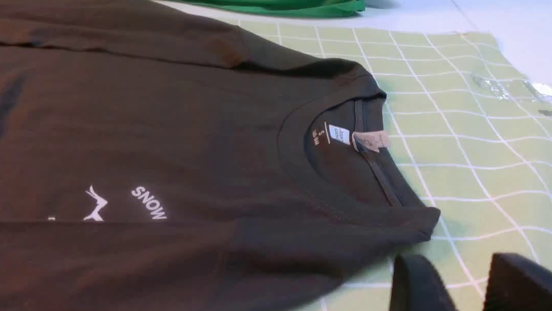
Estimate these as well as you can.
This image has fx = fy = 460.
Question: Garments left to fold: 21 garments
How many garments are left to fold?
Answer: There are 21 garments left to fold.

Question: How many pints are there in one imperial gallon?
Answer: There are eight pints in one imperial gallon.

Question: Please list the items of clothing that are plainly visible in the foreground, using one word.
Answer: Shirt

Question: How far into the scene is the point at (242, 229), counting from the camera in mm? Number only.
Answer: 293

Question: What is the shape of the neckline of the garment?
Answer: The neckline is rounded.

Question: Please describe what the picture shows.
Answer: A dark garment with white printing lies spread out on a pale green surface patterned with white lines, with dark gripper fingers visible at the lower right edge.

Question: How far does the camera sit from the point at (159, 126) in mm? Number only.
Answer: 384

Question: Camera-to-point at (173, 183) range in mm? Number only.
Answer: 332

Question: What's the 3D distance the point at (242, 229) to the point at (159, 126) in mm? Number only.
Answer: 137

